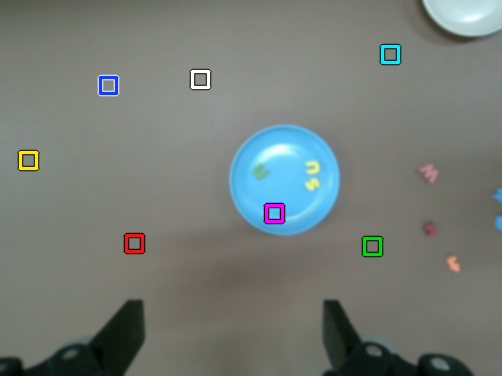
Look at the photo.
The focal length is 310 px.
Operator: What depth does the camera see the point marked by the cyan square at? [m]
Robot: 0.55 metres
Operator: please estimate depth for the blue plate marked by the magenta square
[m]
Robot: 0.57 metres
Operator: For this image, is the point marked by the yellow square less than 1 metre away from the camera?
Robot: yes
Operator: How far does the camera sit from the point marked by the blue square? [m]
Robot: 0.54 metres
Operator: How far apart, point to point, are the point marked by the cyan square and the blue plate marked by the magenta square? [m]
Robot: 0.36 metres
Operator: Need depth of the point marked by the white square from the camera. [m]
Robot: 0.54 metres
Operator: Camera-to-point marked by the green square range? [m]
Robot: 0.59 metres
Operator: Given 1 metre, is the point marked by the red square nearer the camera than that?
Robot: yes
